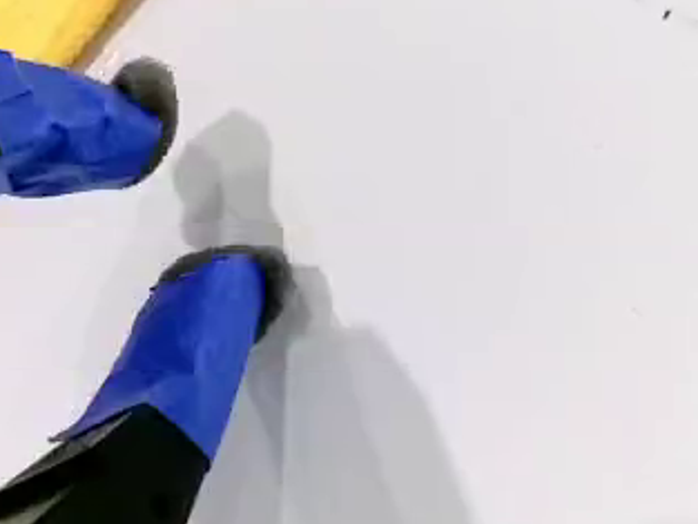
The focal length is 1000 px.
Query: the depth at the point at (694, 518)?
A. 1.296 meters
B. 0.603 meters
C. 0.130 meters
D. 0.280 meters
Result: C. 0.130 meters
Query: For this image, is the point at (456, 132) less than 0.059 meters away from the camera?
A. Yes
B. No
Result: B. No
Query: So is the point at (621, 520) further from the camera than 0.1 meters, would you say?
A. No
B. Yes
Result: B. Yes
